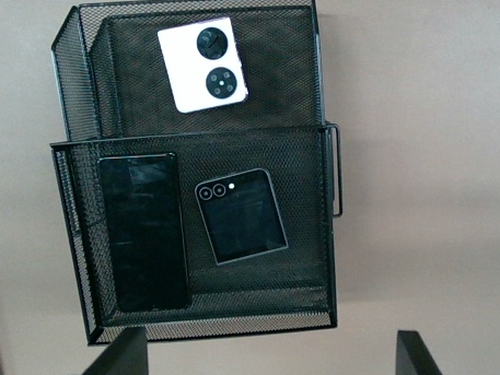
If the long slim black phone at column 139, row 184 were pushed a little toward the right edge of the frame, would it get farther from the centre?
no
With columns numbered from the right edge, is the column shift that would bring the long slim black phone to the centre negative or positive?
negative
